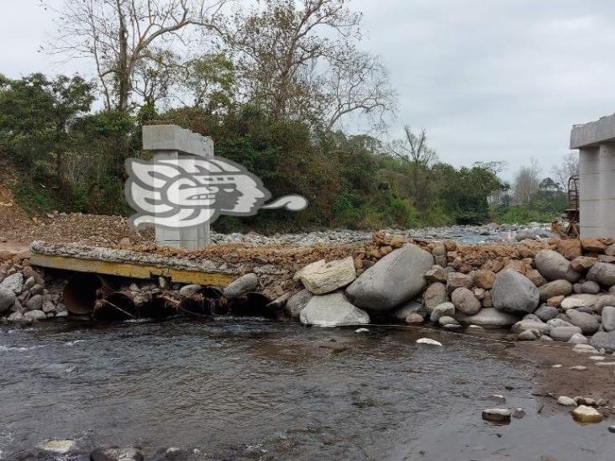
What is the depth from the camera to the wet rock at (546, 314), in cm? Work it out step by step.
Edges: (534, 312), (558, 312)
Actual size across the line of sight ≈ 32.7 cm
Apparent size = 558 − 534 = 24 px
Focal length ≈ 570 px
Distance = focal length × actual size ÷ apparent size = 570 × 32.7 ÷ 24 = 776.6 cm
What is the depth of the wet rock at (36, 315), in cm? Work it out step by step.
Edges: (24, 318), (45, 313)
Actual size across the line of sight ≈ 35.8 cm
Apparent size = √((45 − 24)² + (318 − 313)²) = 22 px
Distance = focal length × actual size ÷ apparent size = 570 × 35.8 ÷ 22 = 927.5 cm
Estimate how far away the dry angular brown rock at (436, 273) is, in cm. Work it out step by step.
Edges: (425, 274), (448, 274)
Actual size across the line of sight ≈ 34.9 cm
Apparent size = 448 − 425 = 23 px
Distance = focal length × actual size ÷ apparent size = 570 × 34.9 ÷ 23 = 864.9 cm
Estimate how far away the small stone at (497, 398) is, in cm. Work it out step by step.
Edges: (488, 395), (505, 400)
Actual size across the line of sight ≈ 15.8 cm
Apparent size = √((505 − 488)² + (400 − 395)²) = 18 px
Distance = focal length × actual size ÷ apparent size = 570 × 15.8 ÷ 18 = 500.3 cm
